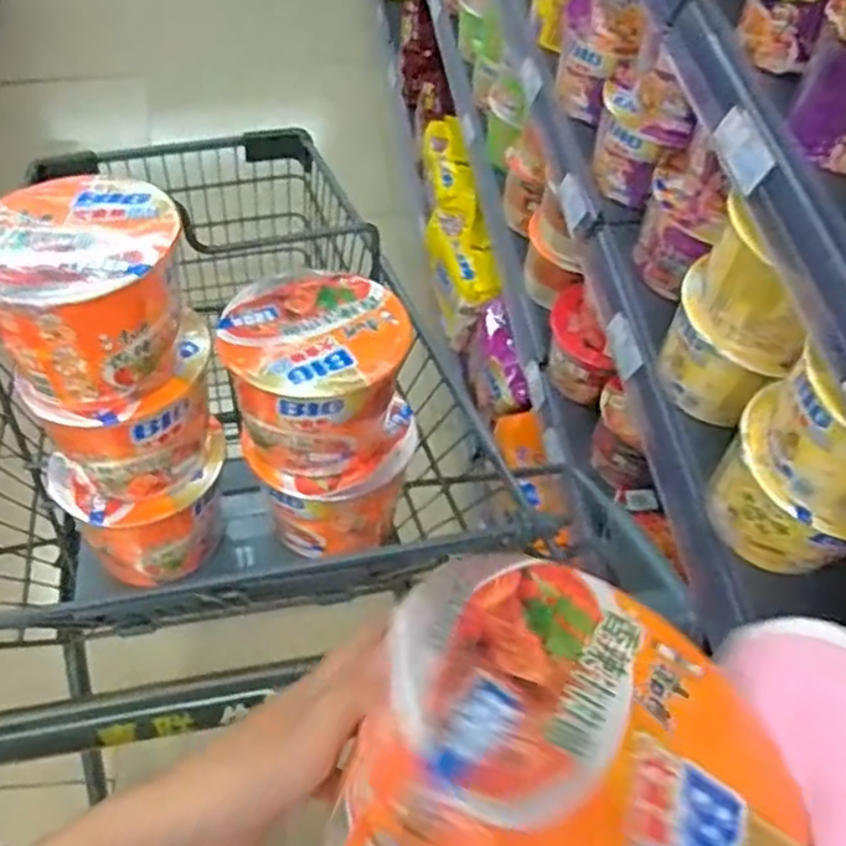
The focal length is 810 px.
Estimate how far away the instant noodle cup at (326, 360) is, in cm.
65.2
